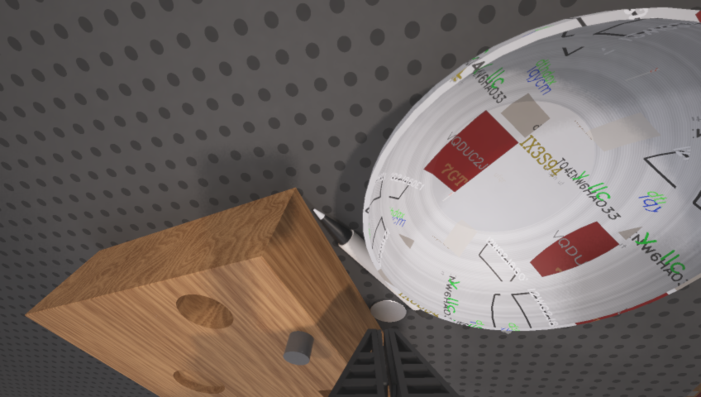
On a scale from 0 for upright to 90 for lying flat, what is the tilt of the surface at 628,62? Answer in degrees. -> 45
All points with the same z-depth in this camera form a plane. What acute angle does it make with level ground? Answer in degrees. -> 35
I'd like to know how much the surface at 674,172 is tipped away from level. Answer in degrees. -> 45
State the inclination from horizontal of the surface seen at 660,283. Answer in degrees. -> 86
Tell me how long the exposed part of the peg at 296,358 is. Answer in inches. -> 0.4
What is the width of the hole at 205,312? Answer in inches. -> 1.1
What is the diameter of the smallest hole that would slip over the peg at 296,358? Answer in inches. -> 0.5
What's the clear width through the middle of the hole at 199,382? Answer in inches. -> 1.4
